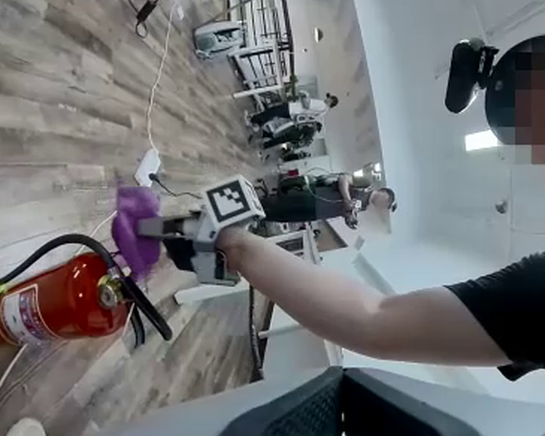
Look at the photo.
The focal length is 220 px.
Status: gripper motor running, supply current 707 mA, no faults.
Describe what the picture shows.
In a sideways view of a bright room, a person's arm holds out a gripper device with a black-and-white marker, gripping a purple cloth near a red fire extinguisher, while other people stand in the background.
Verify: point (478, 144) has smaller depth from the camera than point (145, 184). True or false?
false
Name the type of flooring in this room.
Greyish-brown wood-look planks
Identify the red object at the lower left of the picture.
A fire extinguisher
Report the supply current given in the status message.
707 mA
